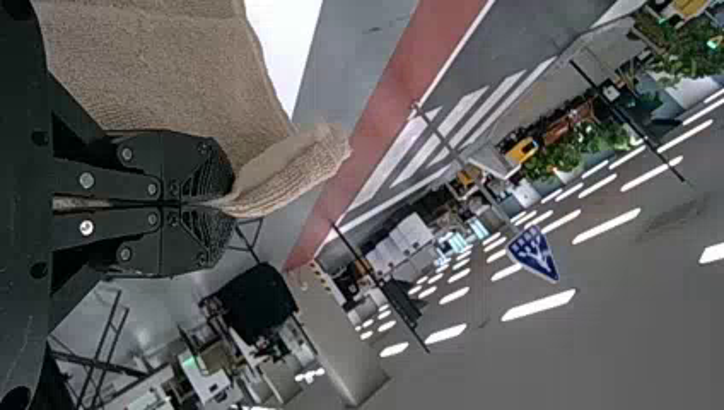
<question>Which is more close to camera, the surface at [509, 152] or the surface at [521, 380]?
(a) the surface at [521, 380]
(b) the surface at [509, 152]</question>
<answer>a</answer>
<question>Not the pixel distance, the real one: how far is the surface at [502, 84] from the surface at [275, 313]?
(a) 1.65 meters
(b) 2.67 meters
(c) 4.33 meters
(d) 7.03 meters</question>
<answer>c</answer>
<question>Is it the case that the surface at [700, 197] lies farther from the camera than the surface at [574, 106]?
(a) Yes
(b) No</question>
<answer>b</answer>
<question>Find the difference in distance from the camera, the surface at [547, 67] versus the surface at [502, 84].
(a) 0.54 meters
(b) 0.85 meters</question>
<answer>b</answer>
